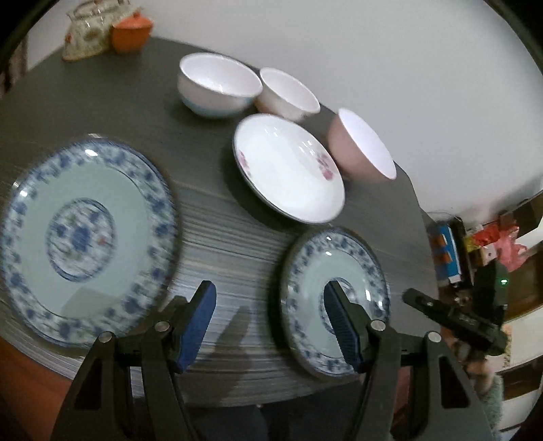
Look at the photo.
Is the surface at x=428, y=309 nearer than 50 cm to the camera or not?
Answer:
yes
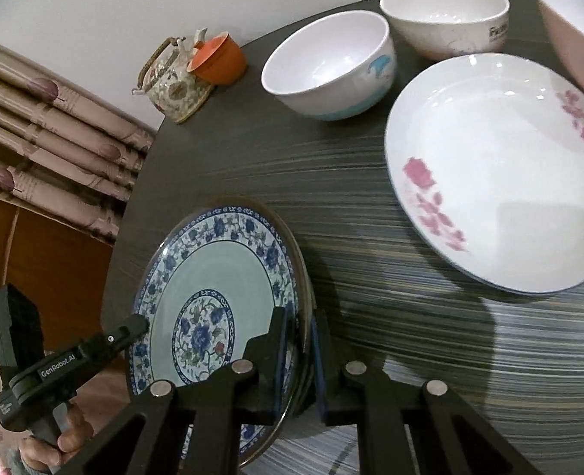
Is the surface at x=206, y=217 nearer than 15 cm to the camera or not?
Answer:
no
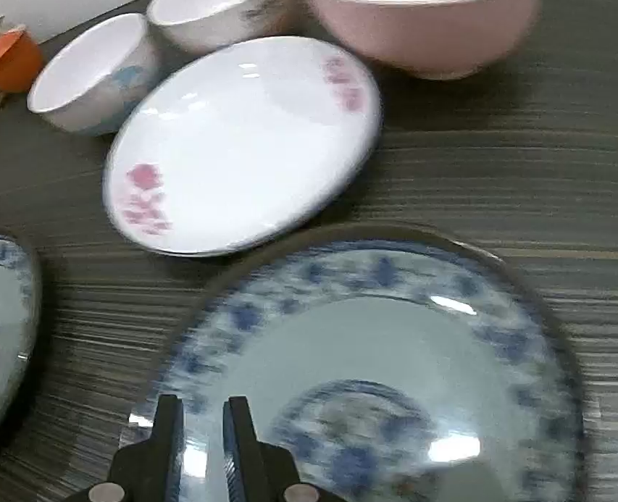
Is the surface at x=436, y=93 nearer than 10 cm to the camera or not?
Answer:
no
